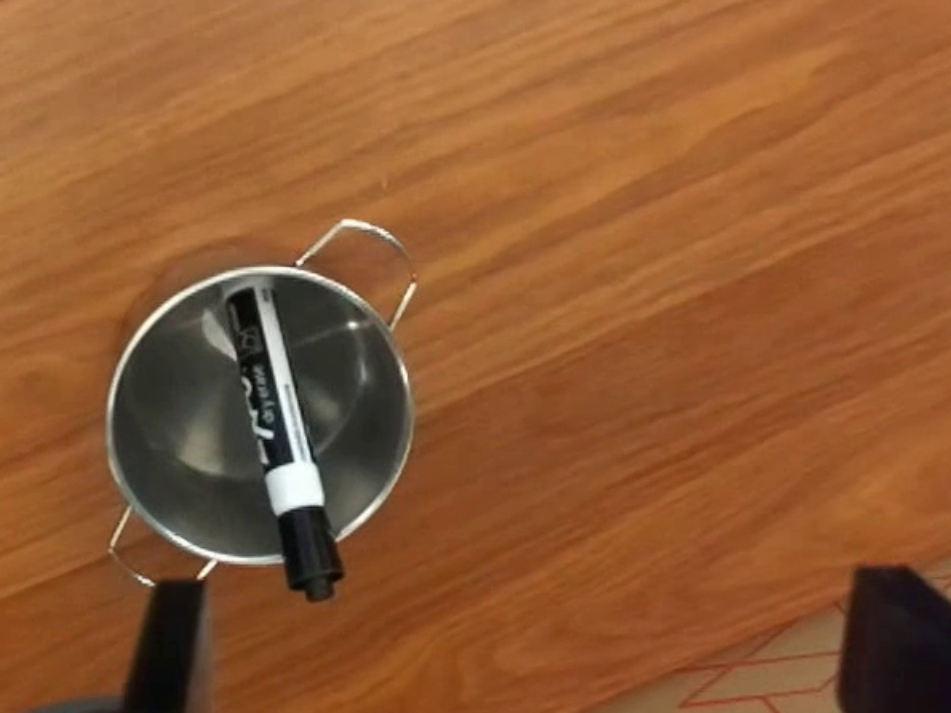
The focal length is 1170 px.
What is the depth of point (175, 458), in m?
0.43
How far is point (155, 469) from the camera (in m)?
0.41
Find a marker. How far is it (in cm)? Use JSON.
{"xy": [246, 304], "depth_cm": 39.0}
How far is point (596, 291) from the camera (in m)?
0.44
